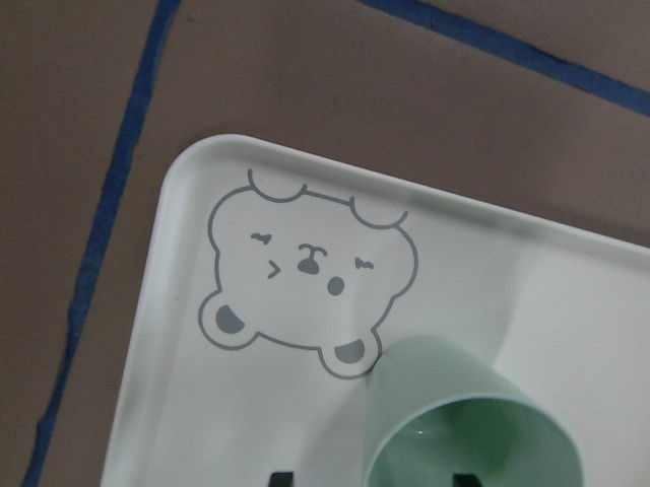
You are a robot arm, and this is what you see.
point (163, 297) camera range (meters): 0.228
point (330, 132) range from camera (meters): 0.220
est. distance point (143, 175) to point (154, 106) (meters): 0.033
